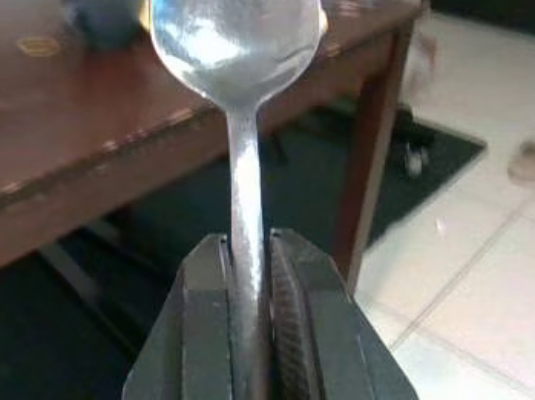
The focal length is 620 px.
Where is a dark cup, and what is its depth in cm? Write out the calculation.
Location: (109, 19)
Edges: (63, 9), (138, 9)
Apparent size = 138 - 63 = 75 px
Physical size: about 7.5 cm
Distance from the camera = focal length * physical size / apparent size = 620 * 7.5 / 75 = 62.0 cm
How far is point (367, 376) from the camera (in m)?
0.071
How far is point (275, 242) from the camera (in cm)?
9.4
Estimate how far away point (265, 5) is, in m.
0.128
